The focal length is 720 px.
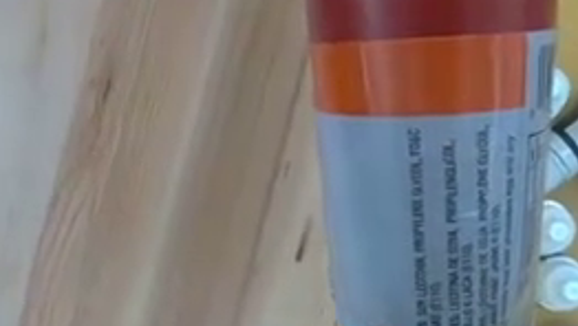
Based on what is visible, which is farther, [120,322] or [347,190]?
[120,322]

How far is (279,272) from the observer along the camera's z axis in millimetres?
263

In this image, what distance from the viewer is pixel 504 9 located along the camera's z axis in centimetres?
8.8

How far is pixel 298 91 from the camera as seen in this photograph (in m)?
0.27

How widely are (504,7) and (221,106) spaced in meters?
0.19

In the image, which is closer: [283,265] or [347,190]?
[347,190]

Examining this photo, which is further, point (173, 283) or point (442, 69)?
point (173, 283)

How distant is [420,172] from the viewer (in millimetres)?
91

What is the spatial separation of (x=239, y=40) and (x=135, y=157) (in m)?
0.06

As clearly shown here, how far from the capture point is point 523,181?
0.09 metres

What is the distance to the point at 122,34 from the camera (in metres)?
0.27

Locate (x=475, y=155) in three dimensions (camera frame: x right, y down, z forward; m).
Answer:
(0.024, -0.001, 0.090)

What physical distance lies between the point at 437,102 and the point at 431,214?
0.01 meters

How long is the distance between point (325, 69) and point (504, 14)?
0.96 inches

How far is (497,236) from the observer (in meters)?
0.09

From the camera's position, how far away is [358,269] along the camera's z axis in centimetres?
9.9

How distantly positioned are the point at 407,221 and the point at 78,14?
0.697 ft

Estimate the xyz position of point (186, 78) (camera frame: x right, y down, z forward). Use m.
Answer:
(-0.036, -0.030, 0.270)

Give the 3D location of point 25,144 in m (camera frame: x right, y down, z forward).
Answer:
(-0.095, -0.006, 0.276)

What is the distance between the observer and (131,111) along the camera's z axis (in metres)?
0.27
